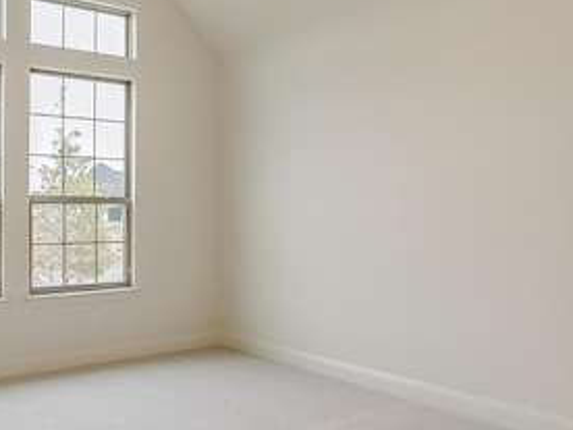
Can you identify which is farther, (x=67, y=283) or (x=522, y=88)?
(x=67, y=283)

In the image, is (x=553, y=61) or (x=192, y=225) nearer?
(x=553, y=61)

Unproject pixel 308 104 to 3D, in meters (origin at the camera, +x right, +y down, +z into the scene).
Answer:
(0.17, -0.85, 5.32)

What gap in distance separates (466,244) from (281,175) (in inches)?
73.1

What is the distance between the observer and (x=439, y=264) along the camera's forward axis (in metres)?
4.37

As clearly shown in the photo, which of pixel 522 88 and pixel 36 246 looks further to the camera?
pixel 36 246

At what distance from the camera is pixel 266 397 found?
454cm

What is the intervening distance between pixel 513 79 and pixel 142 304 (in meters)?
3.46

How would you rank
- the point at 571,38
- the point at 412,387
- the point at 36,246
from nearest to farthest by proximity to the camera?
the point at 571,38 → the point at 412,387 → the point at 36,246

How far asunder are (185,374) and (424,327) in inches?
72.1

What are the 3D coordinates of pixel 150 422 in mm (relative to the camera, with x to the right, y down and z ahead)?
(-792, 1209, 4011)

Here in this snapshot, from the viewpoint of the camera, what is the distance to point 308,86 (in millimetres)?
5317

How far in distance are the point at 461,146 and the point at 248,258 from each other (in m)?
2.34

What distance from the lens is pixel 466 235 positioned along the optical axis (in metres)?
4.20

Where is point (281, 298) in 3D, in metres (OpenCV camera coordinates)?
(-0.04, 0.67, 5.59)

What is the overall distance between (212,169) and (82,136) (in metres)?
1.20

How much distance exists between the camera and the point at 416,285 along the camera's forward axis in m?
4.51

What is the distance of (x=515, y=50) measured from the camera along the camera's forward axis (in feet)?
12.9

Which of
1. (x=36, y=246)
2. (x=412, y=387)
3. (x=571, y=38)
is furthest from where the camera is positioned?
(x=36, y=246)

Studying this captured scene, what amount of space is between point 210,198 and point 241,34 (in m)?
1.47

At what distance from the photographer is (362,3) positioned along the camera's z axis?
4.78 meters

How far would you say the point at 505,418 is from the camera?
398 cm

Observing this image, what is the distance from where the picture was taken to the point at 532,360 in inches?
152
